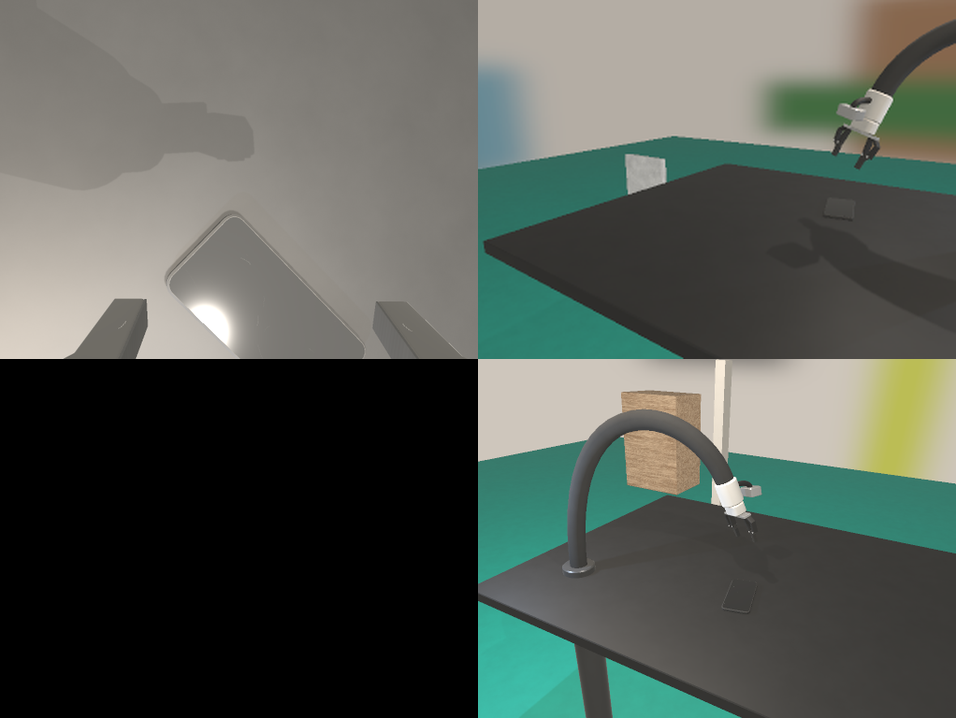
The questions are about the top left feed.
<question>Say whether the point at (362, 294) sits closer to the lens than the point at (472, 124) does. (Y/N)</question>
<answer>Y</answer>
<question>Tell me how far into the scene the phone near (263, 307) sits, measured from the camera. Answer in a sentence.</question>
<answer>Measured from the camera, the phone near (263, 307) is 24.0 centimetres away.</answer>
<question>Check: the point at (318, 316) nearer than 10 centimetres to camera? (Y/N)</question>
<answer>N</answer>
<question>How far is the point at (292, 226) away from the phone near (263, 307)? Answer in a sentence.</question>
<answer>Going straight from the point at (292, 226) to the phone near (263, 307) covers 6.3 centimetres.</answer>
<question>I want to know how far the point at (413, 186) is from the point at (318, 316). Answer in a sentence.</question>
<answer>The actual distance between the point at (413, 186) and the point at (318, 316) is close to 13.5 centimetres.</answer>
